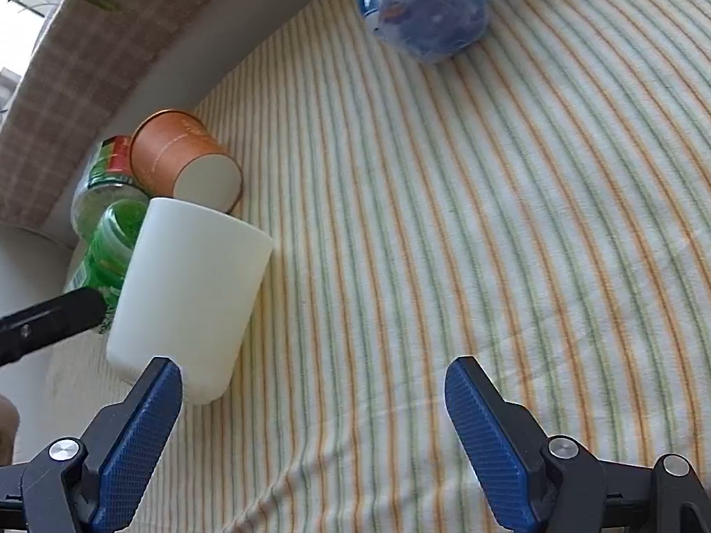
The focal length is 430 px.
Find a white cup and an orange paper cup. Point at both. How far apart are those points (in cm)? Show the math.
White cup: at (196, 265), depth ≈ 19.7 cm
Orange paper cup: at (177, 159), depth ≈ 26.1 cm
Difference across the image ≈ 7.3 cm
Depth difference = 26.1 - 19.7 = 6.4 cm
Distance = √(difference across the image² + depth difference²) = √(7.3² + 6.4²) = 9.7 cm
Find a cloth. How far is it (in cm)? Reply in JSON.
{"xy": [620, 203], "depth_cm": 12.0}
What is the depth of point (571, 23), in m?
0.15
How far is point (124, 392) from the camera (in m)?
0.32
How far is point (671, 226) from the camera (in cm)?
10.4
